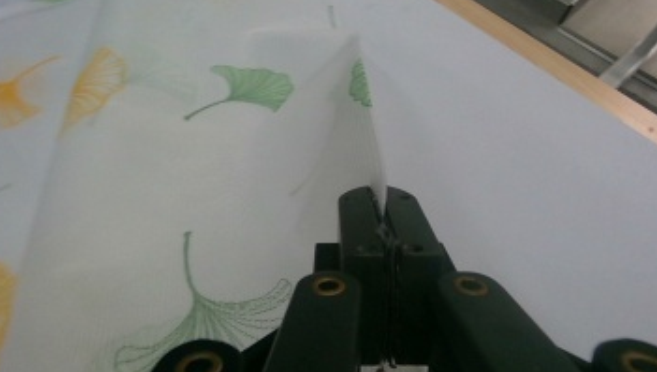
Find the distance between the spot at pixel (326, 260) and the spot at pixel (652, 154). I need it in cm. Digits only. 27.4
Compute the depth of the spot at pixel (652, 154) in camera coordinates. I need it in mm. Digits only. 260
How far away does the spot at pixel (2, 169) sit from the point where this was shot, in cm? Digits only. 21.4
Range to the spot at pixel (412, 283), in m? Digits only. 0.081
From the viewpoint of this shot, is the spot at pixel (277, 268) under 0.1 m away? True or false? False
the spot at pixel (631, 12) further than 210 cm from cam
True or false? False
